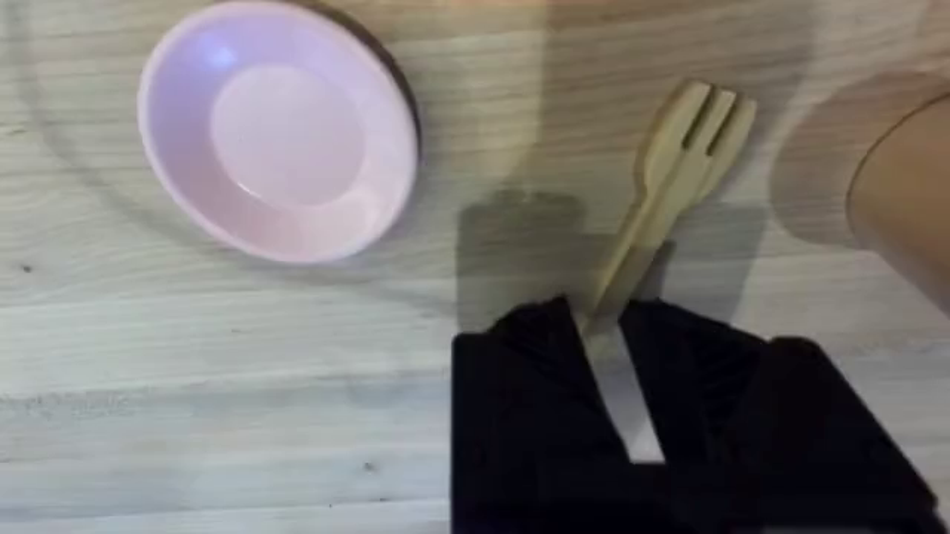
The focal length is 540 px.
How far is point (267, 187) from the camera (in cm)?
17.3
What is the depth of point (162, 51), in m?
0.143
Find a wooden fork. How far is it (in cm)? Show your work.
Location: (693, 143)
Edge pixels: (596, 317), (723, 89)
Span in pixels = sqrt((723 - 596)**2 + (317 - 89)**2) = 261 px
Real span ~ 9.0 cm
Depth = focal length * real span / span in pixels = 540 * 9.0 / 261 = 18.6 cm
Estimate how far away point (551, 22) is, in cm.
15.1
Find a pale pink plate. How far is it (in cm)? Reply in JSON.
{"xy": [278, 126], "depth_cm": 16.2}
